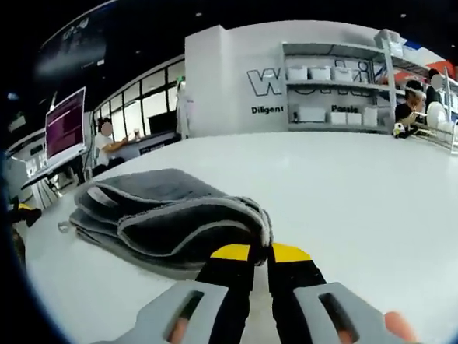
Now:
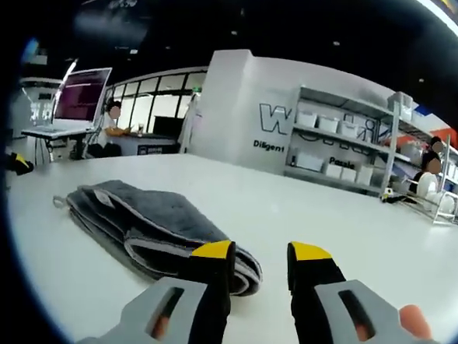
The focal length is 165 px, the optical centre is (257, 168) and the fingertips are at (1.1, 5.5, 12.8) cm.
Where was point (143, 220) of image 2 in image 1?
[131, 199]
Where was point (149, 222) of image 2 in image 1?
[137, 199]
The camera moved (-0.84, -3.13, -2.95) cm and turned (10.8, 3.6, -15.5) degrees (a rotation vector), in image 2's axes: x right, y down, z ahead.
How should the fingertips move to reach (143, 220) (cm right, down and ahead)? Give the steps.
Same point in image 1: (131, 199)
Lens distortion: too large to triangulate
Estimated depth ~ 13.4 cm
Right of the camera ~ -11.8 cm
Down from the camera ~ 5.4 cm
From the fingertips = (right, down, depth) - fingertips = (-11.8, 5.4, 13.4) - (1.1, 5.5, 12.8) = (-12.9, -0.1, 0.6) cm
Is that point where the fingertips would close? no
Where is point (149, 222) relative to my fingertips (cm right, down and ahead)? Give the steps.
Same point in image 1: (137, 199)
Lens distortion: significant, but it mostly cancels in the depth
Corrected for the turn = (137, 199) rotated by (-10.8, -3.6, 15.5) degrees = (107, 196)
Shift in x = 107 - 149 = -42 px
Pixels from centre = 107 - 257 = -150 px
Depth = (focal length * move right - pixels from centre * move ahead) / shift = (165 * (-0.84) - (-150) * (-2.95)) / (-42) = (-138.6 - 442.5) / (-42) = -581.1 / (-42) = 13.8 cm
Right of the camera ~ -11.3 cm
Down from the camera ~ 5.7 cm
From the fingertips = (right, down, depth) - fingertips = (-11.3, 5.7, 13.8) - (1.1, 5.5, 12.8) = (-12.4, 0.2, 1.0) cm
Is that point where the fingertips would close? no
